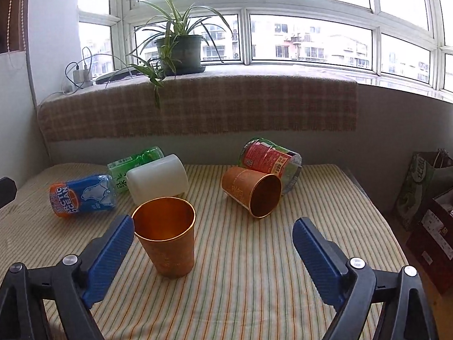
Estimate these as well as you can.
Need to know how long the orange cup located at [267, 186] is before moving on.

99 millimeters

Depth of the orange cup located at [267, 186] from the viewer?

344 millimeters

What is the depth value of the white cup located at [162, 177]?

351 millimeters

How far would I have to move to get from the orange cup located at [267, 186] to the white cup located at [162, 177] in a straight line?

174 millimeters

